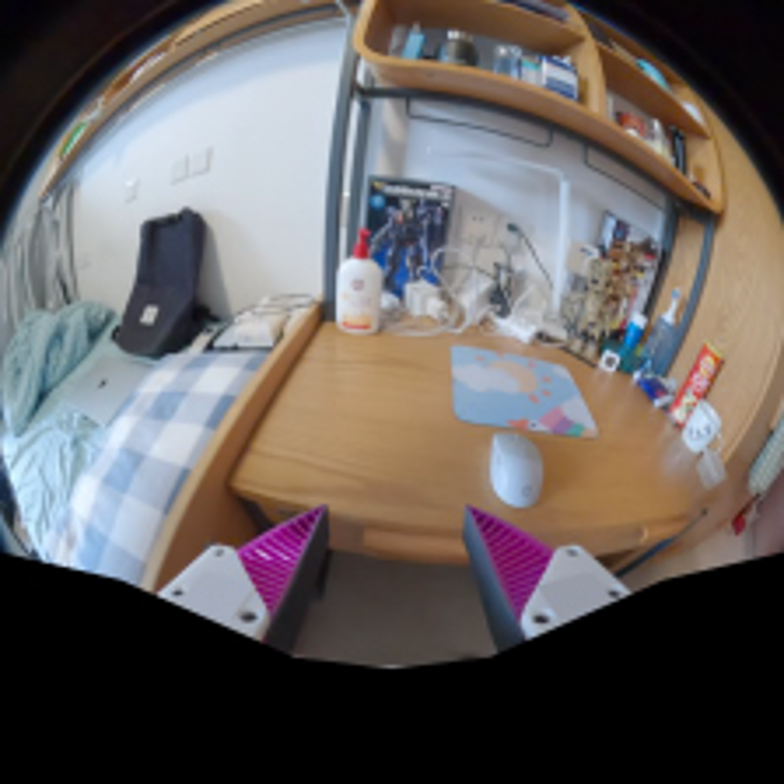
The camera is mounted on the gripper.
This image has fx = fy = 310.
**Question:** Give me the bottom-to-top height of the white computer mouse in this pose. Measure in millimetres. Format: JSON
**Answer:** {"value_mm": 54}

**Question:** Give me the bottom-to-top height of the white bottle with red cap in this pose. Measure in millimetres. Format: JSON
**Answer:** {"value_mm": 157}

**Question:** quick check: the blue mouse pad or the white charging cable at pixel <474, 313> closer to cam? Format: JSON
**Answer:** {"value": "blue mouse pad"}

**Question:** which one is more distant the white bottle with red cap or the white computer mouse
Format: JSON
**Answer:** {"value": "white bottle with red cap"}

